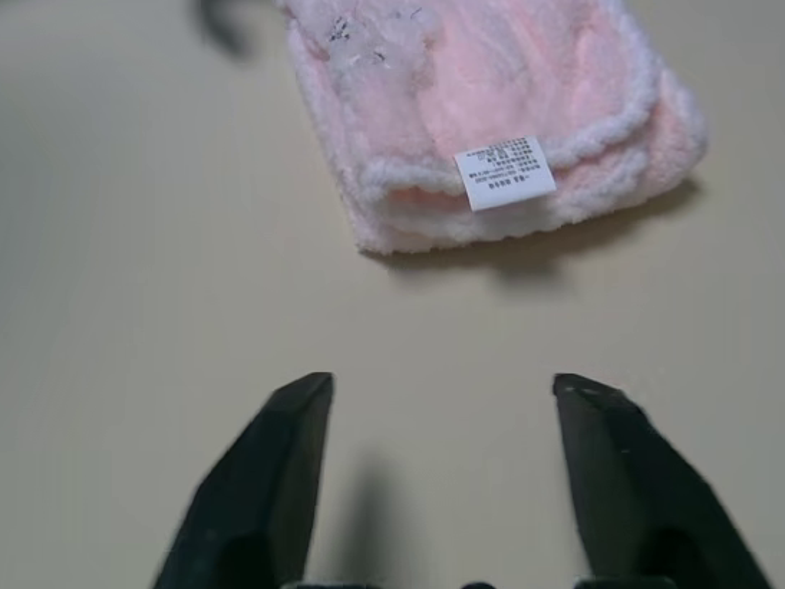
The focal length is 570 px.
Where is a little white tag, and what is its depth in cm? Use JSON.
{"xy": [505, 173], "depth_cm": 17.5}
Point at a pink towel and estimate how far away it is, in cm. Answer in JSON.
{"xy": [412, 85], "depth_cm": 19.8}
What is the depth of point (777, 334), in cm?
17.8
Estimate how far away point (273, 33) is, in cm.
28.7
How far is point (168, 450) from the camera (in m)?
0.155
